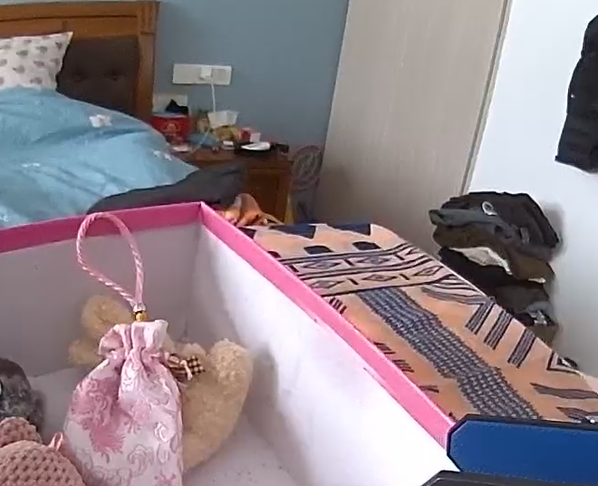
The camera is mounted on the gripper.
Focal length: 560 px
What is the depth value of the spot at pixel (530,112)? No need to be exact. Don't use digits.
One hundred sixty-six centimetres.
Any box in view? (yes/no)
Yes.
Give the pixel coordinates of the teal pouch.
Not visible.
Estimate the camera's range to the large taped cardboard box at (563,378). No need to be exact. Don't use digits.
Not in this picture.
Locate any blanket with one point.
(446,335)
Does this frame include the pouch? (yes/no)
Yes.
